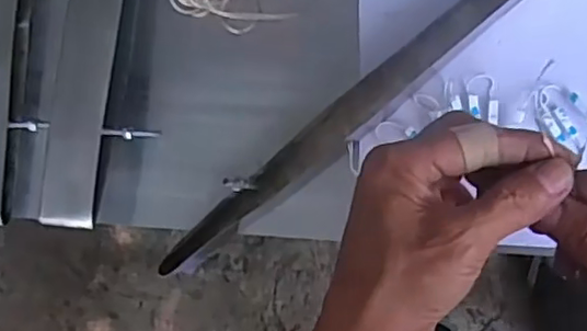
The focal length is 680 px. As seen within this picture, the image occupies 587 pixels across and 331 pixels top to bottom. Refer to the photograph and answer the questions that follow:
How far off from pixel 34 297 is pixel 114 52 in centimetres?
102.9

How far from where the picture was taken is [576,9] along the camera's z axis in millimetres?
499

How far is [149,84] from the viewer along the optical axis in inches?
24.15

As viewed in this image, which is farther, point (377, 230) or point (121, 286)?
point (121, 286)

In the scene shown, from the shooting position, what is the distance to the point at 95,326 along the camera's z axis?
1409 mm

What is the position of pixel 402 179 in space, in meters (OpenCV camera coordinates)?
(0.049, 0.006, 0.298)

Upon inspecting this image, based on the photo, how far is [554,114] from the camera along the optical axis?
1.616ft

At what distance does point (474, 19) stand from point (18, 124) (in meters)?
0.37

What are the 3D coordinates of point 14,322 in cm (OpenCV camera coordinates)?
(-53.6, 30.7, 146.0)

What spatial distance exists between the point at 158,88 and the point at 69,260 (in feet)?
2.92

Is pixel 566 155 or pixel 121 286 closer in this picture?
pixel 566 155

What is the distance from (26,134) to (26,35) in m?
0.08

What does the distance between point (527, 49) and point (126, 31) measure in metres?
0.32

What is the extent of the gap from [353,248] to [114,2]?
34.1 cm

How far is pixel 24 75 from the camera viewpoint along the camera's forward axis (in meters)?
0.60

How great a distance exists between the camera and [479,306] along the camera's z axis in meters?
1.24

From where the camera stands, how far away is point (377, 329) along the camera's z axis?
0.28 m

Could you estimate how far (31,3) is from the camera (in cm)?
59.7

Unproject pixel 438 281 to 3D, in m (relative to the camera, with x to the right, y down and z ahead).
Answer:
(0.061, 0.048, 0.278)

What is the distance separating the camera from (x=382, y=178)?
0.30 metres
